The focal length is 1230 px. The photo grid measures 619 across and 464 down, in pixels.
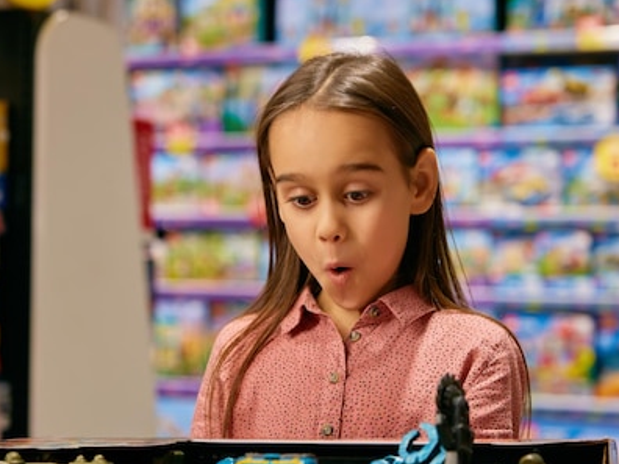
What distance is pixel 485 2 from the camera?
5346mm

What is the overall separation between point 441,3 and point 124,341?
2.62 metres

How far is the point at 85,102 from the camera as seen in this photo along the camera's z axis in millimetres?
3434

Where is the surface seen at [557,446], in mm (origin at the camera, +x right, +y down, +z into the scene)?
(208, 180, 1036)

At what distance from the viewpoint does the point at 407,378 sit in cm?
142

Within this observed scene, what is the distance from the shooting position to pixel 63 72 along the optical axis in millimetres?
3391

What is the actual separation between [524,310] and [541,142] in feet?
2.40

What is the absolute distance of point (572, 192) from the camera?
17.3ft

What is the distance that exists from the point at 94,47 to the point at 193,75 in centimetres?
248

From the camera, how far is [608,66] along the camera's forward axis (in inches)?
210

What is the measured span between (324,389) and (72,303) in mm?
2017

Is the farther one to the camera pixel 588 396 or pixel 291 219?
pixel 588 396

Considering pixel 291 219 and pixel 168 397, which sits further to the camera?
pixel 168 397

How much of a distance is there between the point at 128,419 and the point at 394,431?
220 centimetres

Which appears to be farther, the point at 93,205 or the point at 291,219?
the point at 93,205

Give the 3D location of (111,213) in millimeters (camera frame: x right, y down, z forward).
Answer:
(-557, -53, 3467)

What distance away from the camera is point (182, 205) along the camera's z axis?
5.94m

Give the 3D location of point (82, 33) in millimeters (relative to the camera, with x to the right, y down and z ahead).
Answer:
(-639, -558, 3465)

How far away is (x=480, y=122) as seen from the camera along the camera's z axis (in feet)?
17.8

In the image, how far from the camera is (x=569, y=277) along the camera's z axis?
526cm

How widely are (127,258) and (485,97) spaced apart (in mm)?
2390

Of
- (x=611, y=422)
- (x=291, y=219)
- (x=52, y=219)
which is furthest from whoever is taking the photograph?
(x=611, y=422)

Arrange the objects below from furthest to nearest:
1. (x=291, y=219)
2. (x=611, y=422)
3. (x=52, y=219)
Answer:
(x=611, y=422)
(x=52, y=219)
(x=291, y=219)
